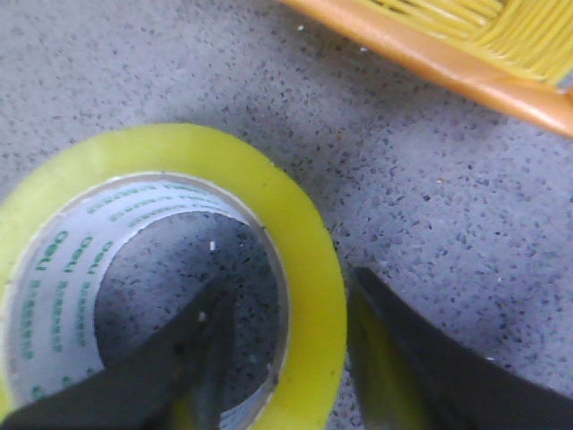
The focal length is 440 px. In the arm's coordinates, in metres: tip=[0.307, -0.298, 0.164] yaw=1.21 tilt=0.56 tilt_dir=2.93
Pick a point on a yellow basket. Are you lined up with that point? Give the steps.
Yellow basket: pixel (525, 44)
Going straight down, the gripper lands at: (285, 322)
Error right in the image ≈ 0.065 m
Error up in the image ≈ 0.077 m
Image right, in the arm's axes = (cos(yaw), sin(yaw)) = (cos(1.21), sin(1.21)) = (0.353, 0.936)
Image up, in the arm's axes = (-sin(yaw), cos(yaw)) = (-0.936, 0.353)
Move = error right × image right + error up × image up = 0.065 × (0.353, 0.936) + 0.077 × (-0.936, 0.353) = (-0.049, 0.088) m
New position = tip + move = (0.307, -0.298) + (-0.049, 0.088) = (0.258, -0.210) m
Distance to move = √((-0.049)² + 0.088²) = 0.101 m
Lined up (within 0.02 m)? 0.101 ≥ 0.02, so no
